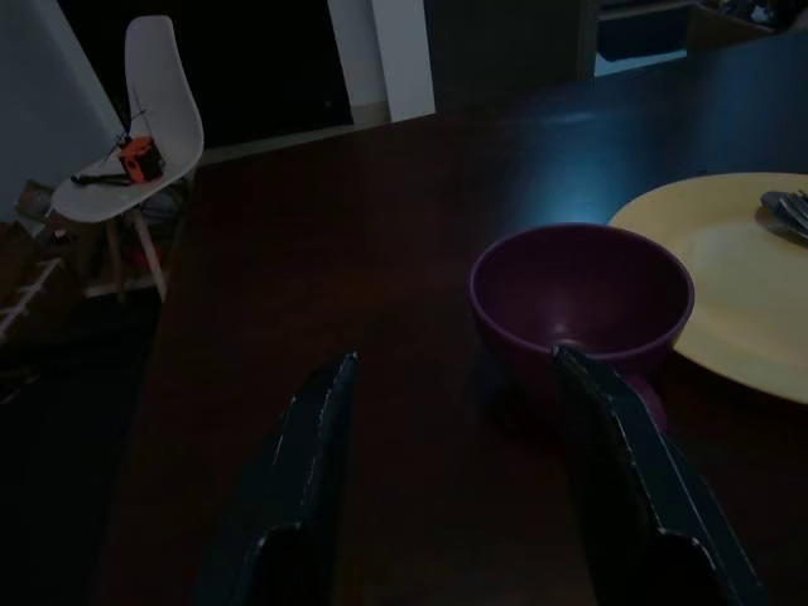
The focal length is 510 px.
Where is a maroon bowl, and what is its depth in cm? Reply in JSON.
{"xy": [599, 289], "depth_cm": 27.1}
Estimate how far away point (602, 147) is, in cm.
46.6
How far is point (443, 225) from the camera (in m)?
0.402
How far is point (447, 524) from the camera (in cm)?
21.7
